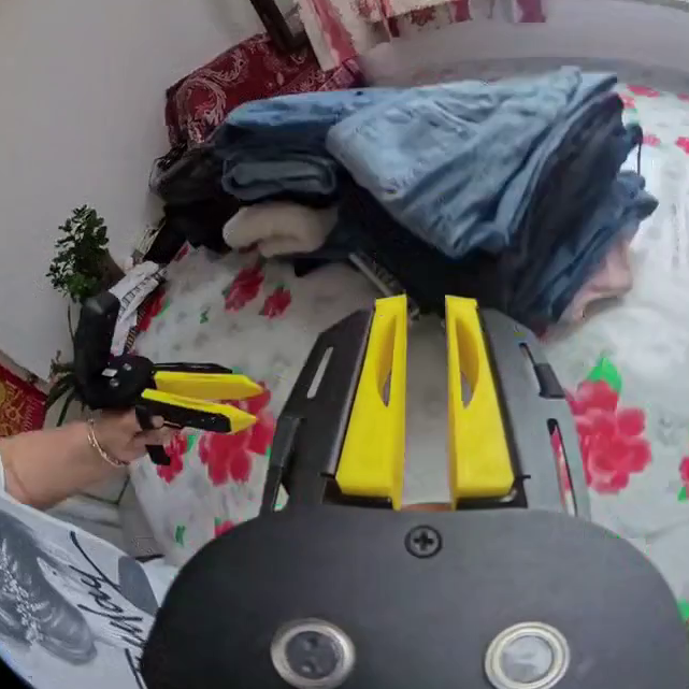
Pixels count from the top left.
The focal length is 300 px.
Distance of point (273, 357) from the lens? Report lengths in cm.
~51.0 cm
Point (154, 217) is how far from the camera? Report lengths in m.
~1.311 m
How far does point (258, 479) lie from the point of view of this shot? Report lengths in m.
~0.400 m
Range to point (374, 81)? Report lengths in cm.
~108.5 cm
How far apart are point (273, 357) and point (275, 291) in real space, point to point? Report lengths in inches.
~6.1 in
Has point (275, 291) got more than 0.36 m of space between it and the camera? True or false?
True
